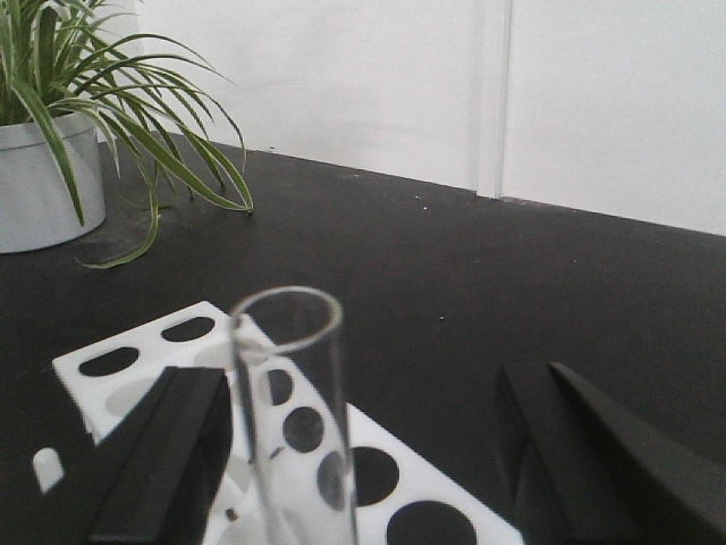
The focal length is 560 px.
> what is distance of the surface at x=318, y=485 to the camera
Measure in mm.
Measured from the camera, the surface at x=318, y=485 is 107 mm away.
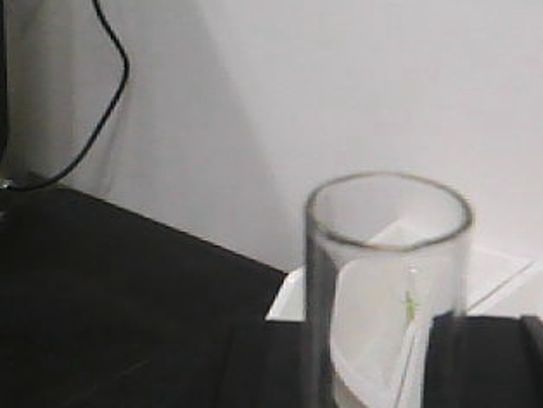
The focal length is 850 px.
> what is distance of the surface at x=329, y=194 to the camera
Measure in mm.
Measured from the camera, the surface at x=329, y=194 is 107 mm away.
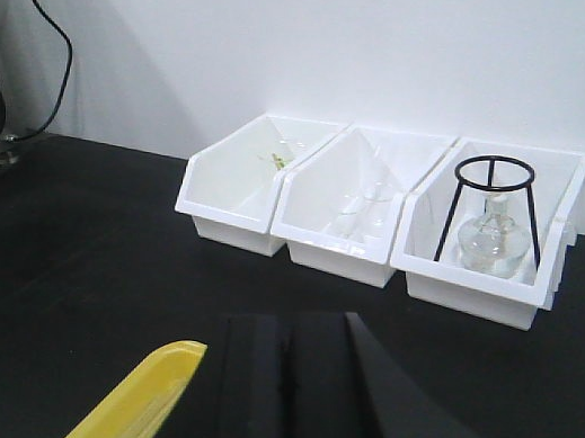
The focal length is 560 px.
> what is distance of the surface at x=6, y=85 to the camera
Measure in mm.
Measured from the camera, the surface at x=6, y=85 is 1065 mm away.
